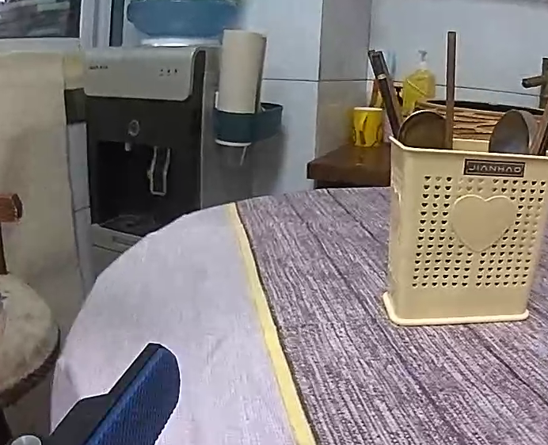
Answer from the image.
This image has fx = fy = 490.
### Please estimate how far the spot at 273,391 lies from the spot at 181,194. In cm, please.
74.1 cm

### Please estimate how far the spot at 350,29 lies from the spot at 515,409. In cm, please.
115.5 cm

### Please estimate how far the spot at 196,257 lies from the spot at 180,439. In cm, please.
28.1 cm

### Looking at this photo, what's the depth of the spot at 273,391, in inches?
12.6 in

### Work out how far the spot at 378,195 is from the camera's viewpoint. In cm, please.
80.0 cm

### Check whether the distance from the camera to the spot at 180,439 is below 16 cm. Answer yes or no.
no

